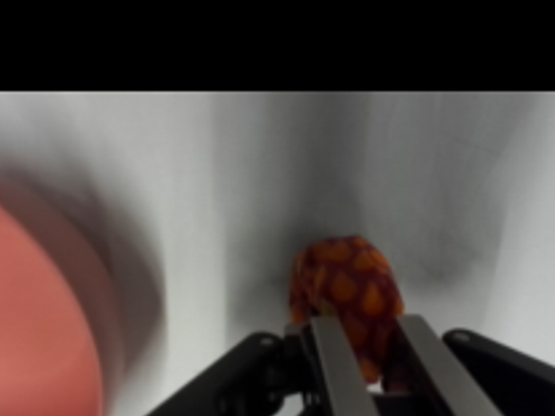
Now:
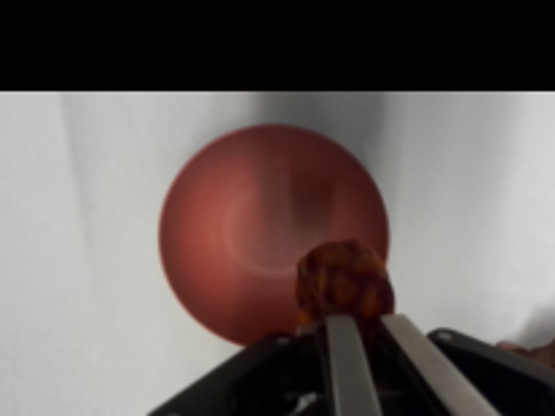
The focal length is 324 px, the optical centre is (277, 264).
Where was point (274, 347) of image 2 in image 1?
on the gripper
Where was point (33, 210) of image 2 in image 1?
out of view
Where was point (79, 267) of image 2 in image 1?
out of view
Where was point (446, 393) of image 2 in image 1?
on the gripper
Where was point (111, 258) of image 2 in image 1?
out of view
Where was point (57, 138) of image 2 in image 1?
out of view
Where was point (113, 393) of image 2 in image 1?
out of view
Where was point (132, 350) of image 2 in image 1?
out of view
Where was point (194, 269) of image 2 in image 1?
out of view
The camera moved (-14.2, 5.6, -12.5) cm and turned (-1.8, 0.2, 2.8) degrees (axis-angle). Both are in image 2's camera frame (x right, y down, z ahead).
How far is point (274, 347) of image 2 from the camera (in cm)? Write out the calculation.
In image 1: it moves with the camera, so can't triangulate
Depth by eye ≈ 10.7 cm
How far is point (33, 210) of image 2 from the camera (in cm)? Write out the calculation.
In image 1: out of view, so can't triangulate
Depth by eye ≈ 29.6 cm
